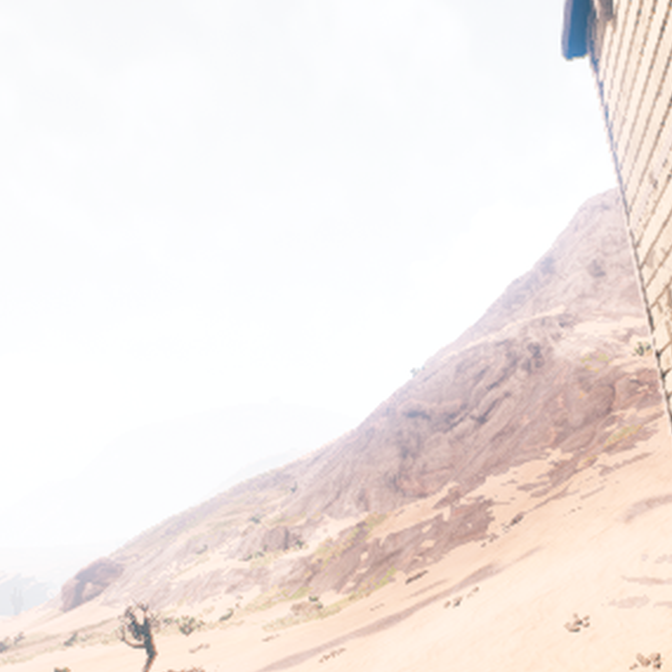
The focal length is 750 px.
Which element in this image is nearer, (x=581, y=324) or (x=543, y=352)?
(x=543, y=352)

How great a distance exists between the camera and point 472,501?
80.3 ft

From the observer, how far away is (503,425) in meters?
31.1

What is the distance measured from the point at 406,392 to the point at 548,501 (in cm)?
1985

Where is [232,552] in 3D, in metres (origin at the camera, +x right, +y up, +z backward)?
(-5.03, -11.14, -38.89)

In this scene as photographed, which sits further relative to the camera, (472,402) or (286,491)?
(286,491)

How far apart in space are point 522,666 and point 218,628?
57.8 feet

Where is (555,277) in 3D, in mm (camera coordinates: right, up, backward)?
(14169, 3691, -47794)

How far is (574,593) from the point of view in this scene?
12.1m

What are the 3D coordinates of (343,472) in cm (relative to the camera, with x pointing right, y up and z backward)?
(50, -703, -3826)

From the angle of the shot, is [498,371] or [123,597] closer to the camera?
[498,371]

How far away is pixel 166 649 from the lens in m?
23.0

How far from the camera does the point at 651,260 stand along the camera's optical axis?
262 inches

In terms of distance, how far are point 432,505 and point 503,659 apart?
1816cm

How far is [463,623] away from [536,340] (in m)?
23.8

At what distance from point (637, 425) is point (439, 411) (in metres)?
15.7

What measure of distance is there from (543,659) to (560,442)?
16.8 meters

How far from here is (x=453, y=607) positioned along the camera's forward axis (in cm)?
1394

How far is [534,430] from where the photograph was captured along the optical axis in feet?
90.7

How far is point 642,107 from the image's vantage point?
241 inches

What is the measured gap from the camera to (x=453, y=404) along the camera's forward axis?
35810 mm

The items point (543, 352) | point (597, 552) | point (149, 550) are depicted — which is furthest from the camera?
point (149, 550)

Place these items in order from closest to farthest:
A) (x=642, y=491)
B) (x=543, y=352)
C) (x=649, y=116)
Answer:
(x=649, y=116) → (x=642, y=491) → (x=543, y=352)
